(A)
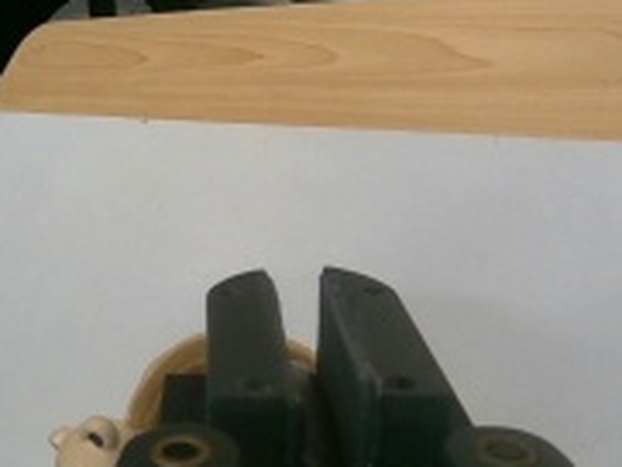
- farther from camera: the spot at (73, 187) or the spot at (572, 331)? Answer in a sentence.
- Between the spot at (73, 187) and the spot at (572, 331), the more distant from the lens is the spot at (73, 187).
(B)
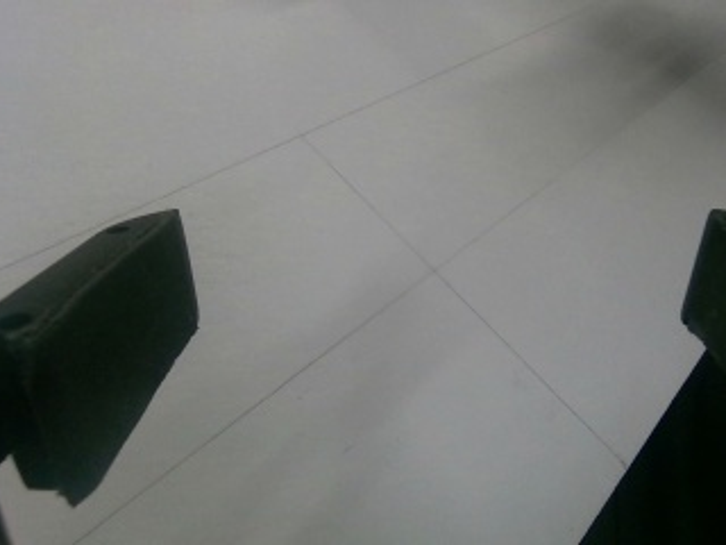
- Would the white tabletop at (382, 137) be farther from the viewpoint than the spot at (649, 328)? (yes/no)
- Yes.
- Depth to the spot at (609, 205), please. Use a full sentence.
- The distance from the camera to the spot at (609, 205) comes out to 10.0 in.
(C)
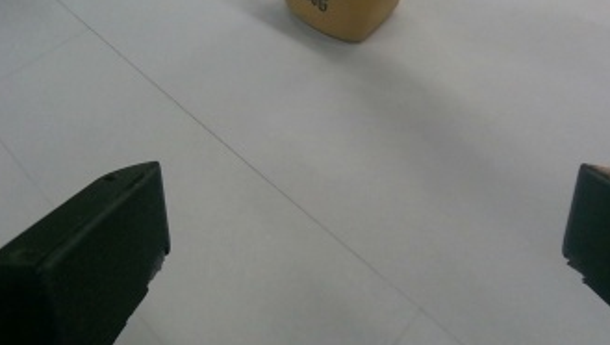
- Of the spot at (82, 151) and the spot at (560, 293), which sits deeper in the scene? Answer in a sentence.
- When the spot at (82, 151) and the spot at (560, 293) are compared by camera distance, the farther is the spot at (82, 151).
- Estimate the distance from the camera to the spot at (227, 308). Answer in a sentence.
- From the viewpoint of this photo, the spot at (227, 308) is 7.9 in away.
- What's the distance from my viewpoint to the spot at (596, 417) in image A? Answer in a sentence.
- The distance between the lens and the spot at (596, 417) in image A is 9.8 in.
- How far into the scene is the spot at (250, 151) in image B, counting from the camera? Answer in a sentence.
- The spot at (250, 151) in image B is at a depth of 9.0 in.
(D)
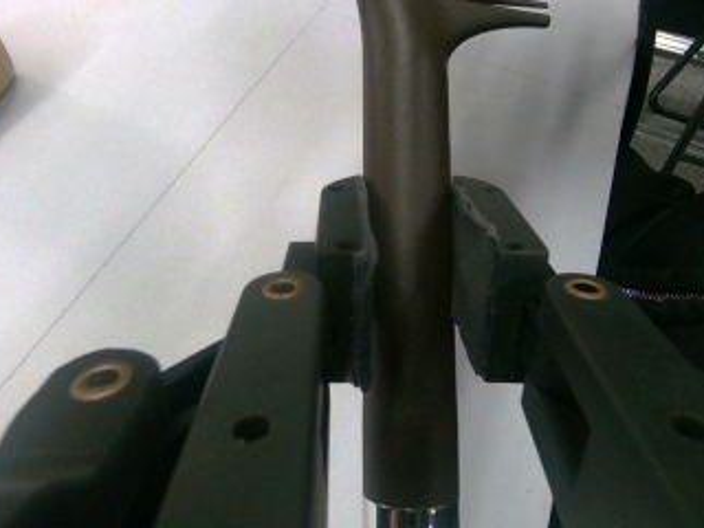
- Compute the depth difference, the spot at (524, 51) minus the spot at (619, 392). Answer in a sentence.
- Relative to the camera, the spot at (524, 51) is deeper than the spot at (619, 392) by 9.5 in.
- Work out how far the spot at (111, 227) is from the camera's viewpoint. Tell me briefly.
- The spot at (111, 227) is at a depth of 8.7 in.
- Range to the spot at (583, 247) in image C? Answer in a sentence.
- The spot at (583, 247) in image C has a depth from the camera of 3.3 in.
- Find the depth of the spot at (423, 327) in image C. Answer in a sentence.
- The camera sees the spot at (423, 327) in image C at a depth of 7.4 in.
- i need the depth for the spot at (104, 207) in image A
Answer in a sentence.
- The depth of the spot at (104, 207) in image A is 15.8 in.
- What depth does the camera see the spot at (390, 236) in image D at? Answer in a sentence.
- Looking through the camera, the spot at (390, 236) in image D is about 3.6 in away.
